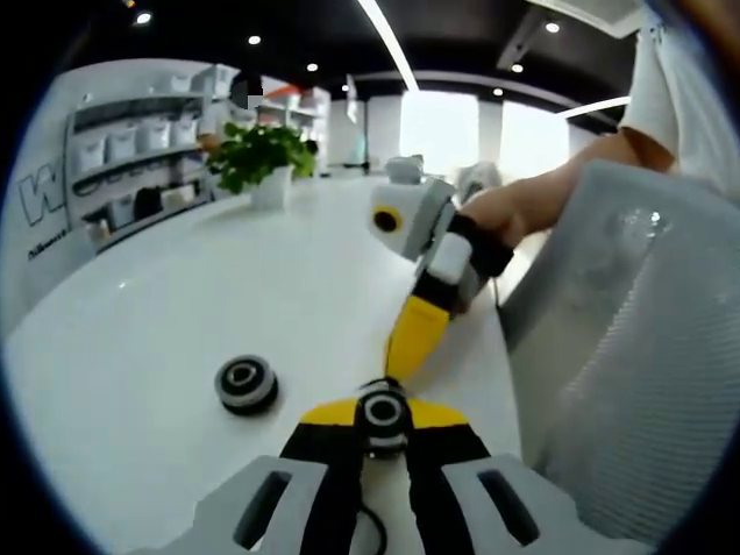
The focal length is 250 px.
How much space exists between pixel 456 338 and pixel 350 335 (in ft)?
0.291

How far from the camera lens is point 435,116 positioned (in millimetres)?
4083

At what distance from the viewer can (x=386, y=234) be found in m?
0.221

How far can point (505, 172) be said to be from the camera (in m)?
4.093

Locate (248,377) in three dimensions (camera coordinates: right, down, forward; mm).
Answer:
(-74, 60, 129)

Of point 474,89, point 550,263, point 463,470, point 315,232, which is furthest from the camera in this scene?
point 474,89

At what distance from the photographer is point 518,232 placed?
0.206 m

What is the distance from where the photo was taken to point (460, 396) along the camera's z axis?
142 millimetres

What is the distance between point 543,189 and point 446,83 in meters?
5.360

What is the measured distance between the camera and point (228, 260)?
1.151 feet

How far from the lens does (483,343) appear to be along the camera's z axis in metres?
0.186

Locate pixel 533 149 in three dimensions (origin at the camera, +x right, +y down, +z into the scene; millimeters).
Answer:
(3232, -2605, 3680)

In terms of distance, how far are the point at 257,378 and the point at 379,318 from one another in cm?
12.1

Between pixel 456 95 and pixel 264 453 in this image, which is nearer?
pixel 264 453

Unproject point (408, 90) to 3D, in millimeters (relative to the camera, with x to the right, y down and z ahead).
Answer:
(757, -3848, 3974)

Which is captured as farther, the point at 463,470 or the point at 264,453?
the point at 264,453

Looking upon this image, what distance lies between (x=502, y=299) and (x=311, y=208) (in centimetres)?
58.5

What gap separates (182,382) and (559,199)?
0.376 m

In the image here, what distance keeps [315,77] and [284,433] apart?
517.8 centimetres

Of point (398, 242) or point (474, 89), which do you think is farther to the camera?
point (474, 89)

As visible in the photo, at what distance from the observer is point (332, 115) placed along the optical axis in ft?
14.314

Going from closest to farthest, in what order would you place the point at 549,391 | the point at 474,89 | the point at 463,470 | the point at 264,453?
the point at 463,470 → the point at 264,453 → the point at 549,391 → the point at 474,89

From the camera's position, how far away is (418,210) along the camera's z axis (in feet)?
0.630
